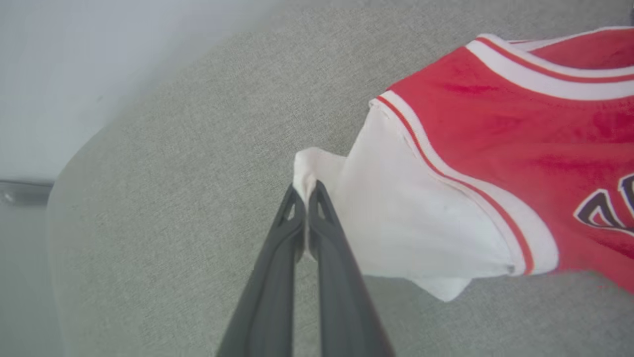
How far from the camera would you say pixel (535, 147) is, in metres? Number only.

0.143

Pixel (176, 226) and pixel (411, 156): which is further from the camera?

pixel (176, 226)

What is the distance between the camera and pixel (153, 17), in metres? Number only.

0.351

How far does the camera sit from pixel (53, 335), in metres? Number only.

0.236

Not the pixel distance, the real one: how far is pixel (411, 156) from pixel (535, 147), in metres? Number only.

0.073

From this vantage point, how far off is pixel (508, 109), in metres? Number only.

0.155

Guess how far pixel (573, 27) is from the lens. Report lengths in metres. Number only.

0.164

